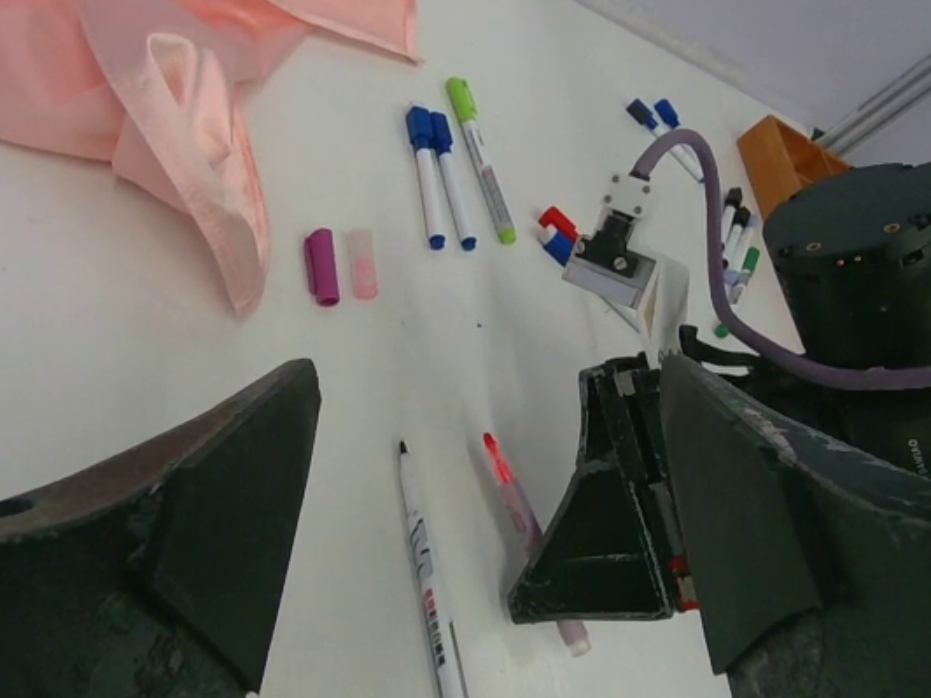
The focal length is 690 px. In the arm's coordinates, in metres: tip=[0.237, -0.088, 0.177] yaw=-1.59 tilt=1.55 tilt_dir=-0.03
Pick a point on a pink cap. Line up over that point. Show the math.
Pink cap: pixel (359, 240)
Where the gripper would land: (245, 567)
Error right in the image ≈ 0.022 m
Error up in the image ≈ 0.174 m
Image right, in the arm's axes = (cos(yaw), sin(yaw)) = (cos(-1.59), sin(-1.59)) = (-0.019, -1.000)
Image up, in the arm's axes = (-sin(yaw), cos(yaw)) = (1.000, -0.019)
Move = error right × image right + error up × image up = 0.022 × (-0.019, -1.000) + 0.174 × (1.000, -0.019) = (0.174, -0.025) m
Goal = tip + move = (0.237, -0.088) + (0.174, -0.025) = (0.411, -0.113) m
Distance to move = √(0.174² + (-0.025)²) = 0.176 m
Lined up already (within 0.02 m)? 0.176 ≥ 0.02, so no
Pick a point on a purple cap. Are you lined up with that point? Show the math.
Purple cap: pixel (321, 242)
Where the gripper would land: (245, 567)
Error right in the image ≈ 0.000 m
Error up in the image ≈ 0.159 m
Image right, in the arm's axes = (cos(yaw), sin(yaw)) = (cos(-1.59), sin(-1.59)) = (-0.019, -1.000)
Image up, in the arm's axes = (-sin(yaw), cos(yaw)) = (1.000, -0.019)
Move = error right × image right + error up × image up = 0.000 × (-0.019, -1.000) + 0.159 × (1.000, -0.019) = (0.159, -0.003) m
Goal = tip + move = (0.237, -0.088) + (0.159, -0.003) = (0.396, -0.091) m
Distance to move = √(0.159² + (-0.003)²) = 0.159 m
Lined up (within 0.02 m)? 0.159 ≥ 0.02, so no
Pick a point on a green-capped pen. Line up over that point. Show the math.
Green-capped pen: pixel (461, 97)
Where the gripper would land: (245, 567)
Error right in the image ≈ 0.077 m
Error up in the image ≈ 0.335 m
Image right, in the arm's axes = (cos(yaw), sin(yaw)) = (cos(-1.59), sin(-1.59)) = (-0.019, -1.000)
Image up, in the arm's axes = (-sin(yaw), cos(yaw)) = (1.000, -0.019)
Move = error right × image right + error up × image up = 0.077 × (-0.019, -1.000) + 0.335 × (1.000, -0.019) = (0.334, -0.083) m
Goal = tip + move = (0.237, -0.088) + (0.334, -0.083) = (0.571, -0.171) m
Distance to move = √(0.334² + (-0.083)²) = 0.344 m
Lined up already (within 0.02 m)? 0.344 ≥ 0.02, so no
